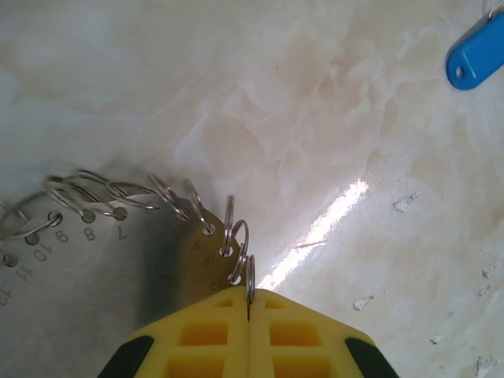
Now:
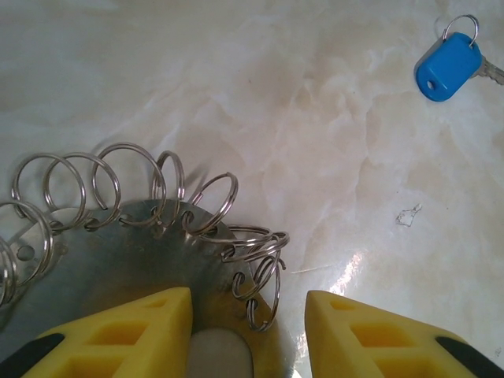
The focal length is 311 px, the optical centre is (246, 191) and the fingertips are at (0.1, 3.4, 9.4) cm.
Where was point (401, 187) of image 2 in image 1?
[403, 176]
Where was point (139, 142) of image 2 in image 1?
[171, 131]
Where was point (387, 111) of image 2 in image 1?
[408, 100]
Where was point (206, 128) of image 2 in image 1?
[232, 117]
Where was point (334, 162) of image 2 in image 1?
[346, 151]
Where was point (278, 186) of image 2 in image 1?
[292, 173]
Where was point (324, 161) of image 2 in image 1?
[337, 150]
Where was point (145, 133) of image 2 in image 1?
[176, 123]
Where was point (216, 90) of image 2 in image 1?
[244, 77]
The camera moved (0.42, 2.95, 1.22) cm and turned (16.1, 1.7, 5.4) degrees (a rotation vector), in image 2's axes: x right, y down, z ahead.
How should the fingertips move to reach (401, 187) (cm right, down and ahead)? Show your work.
Match in image 1: (403, 176)
Lens distortion: small
Corrected for the turn = (403, 176) rotated by (-16.1, -1.7, -5.4) degrees = (397, 250)
Parallax in y = 250 − 187 = 63 px
Pixels from centre = 250 − 191 = 59 px
Depth = (focal length × move down − pixels from centre × move ahead) / parallax = (311 × 2.95 − 59 × 1.22) / 63 = (917.45 − 71.98) / 63 = 845.47 / 63 = 13.4 cm
Right of the camera = (x − centre x) × depth / focal length = (401 − 246) × 13.4 / 311 = 6.7 cm
Down from the camera = (y − centre y) × depth / focal length = (187 − 191) × 13.4 / 311 = -0.2 cm
From the fingertips = (right, down, depth) − fingertips = (6.7, -0.2, 13.4) − (0.1, 3.4, 9.4) = (6.6, -3.6, 4.0) cm
Between the fingers? no
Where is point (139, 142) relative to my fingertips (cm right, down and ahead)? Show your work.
Match in image 1: (171, 131)
Lens distortion: small
Corrected for the turn = (171, 131) rotated by (-16.1, -1.7, -5.4) degrees = (161, 227)
Parallax in y = 227 − 142 = 85 px
Pixels from centre = 227 − 191 = 36 px
Depth = (focal length × move down − pixels from centre × move ahead) / parallax = (311 × 2.95 − 36 × 1.22) / 85 = (917.45 − 43.92) / 85 = 873.53 / 85 = 10.3 cm
Right of the camera = (x − centre x) × depth / focal length = (139 − 246) × 10.3 / 311 = -3.5 cm
Down from the camera = (y − centre y) × depth / focal length = (142 − 191) × 10.3 / 311 = -1.6 cm
From the fingertips = (right, down, depth) − fingertips = (-3.5, -1.6, 10.3) − (0.1, 3.4, 9.4) = (-3.6, -5.0, 0.9) cm
Between the fingers? no
